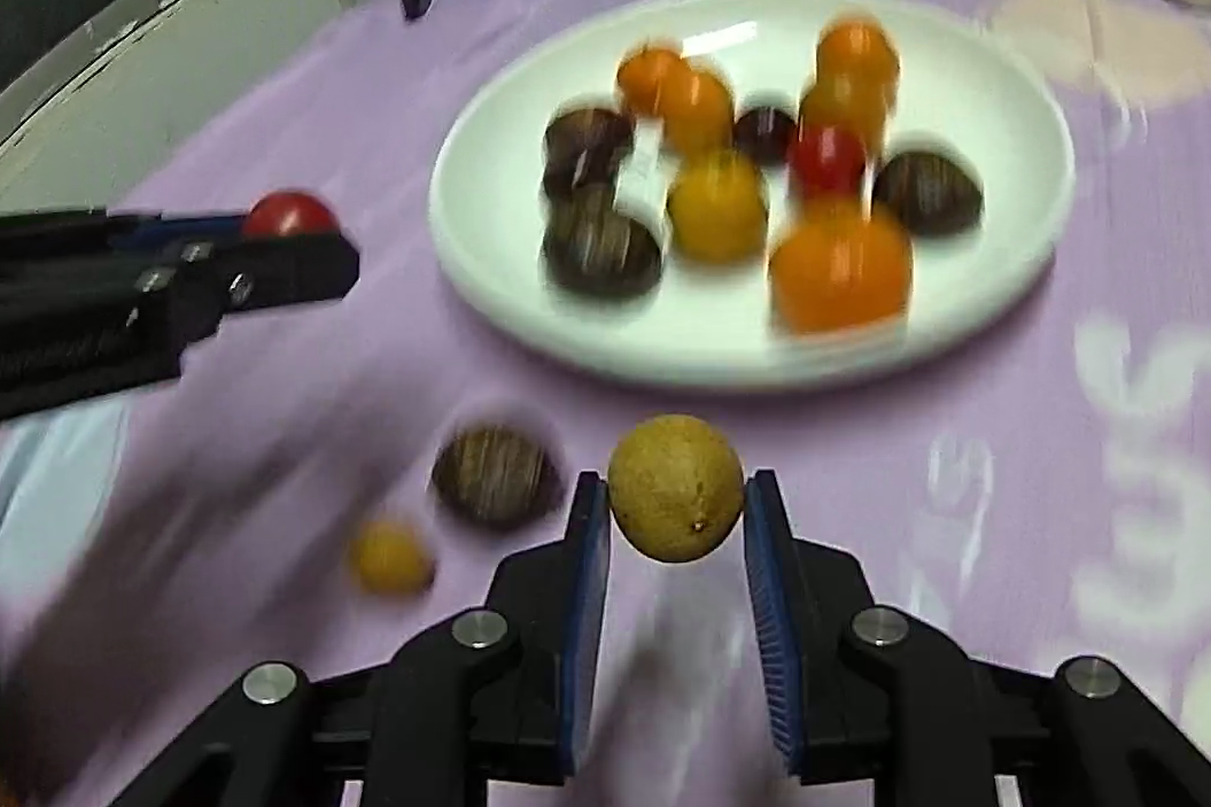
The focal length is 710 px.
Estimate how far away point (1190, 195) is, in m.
0.246
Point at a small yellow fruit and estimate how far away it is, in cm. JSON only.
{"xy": [390, 557], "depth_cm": 17.7}
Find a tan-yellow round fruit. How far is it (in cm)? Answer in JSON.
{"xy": [675, 486], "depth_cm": 11.4}
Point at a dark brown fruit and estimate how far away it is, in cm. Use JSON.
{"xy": [494, 476], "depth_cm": 18.9}
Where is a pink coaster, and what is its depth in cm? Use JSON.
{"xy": [1105, 49], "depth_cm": 33.4}
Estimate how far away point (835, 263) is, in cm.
19.9
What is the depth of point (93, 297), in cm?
8.4
